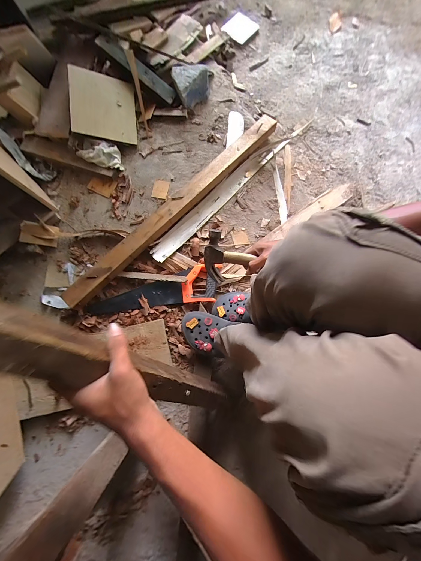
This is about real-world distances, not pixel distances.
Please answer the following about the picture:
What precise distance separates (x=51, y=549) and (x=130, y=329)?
0.406 m

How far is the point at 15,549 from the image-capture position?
251mm

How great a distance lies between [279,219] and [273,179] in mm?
154

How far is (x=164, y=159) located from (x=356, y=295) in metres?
0.818

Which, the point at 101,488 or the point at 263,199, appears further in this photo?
the point at 263,199

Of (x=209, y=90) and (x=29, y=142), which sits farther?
(x=209, y=90)

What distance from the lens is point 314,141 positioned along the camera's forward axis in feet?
2.787

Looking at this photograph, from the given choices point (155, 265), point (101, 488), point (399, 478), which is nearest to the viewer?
point (399, 478)

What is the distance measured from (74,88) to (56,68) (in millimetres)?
147

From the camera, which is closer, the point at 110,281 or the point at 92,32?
the point at 110,281

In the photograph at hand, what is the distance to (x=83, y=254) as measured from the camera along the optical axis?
0.701 metres

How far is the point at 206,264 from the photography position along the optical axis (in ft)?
1.699

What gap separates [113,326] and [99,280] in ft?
1.378

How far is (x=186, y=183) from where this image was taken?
0.767 meters

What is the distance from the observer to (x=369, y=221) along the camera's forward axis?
161mm

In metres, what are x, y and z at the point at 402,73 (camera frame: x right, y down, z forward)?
(0.828, -0.895, 0.916)

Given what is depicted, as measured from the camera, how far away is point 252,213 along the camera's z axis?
0.744 meters

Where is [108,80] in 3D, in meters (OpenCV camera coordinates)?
(-0.345, -0.674, 0.713)

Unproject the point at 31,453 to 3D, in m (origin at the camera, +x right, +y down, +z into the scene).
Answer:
(-0.497, 0.480, 0.589)

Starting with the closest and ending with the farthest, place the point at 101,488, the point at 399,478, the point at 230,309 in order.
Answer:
the point at 399,478 < the point at 101,488 < the point at 230,309

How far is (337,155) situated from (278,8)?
0.787 m

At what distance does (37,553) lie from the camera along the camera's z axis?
0.261 meters

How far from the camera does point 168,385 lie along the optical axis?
1.101ft
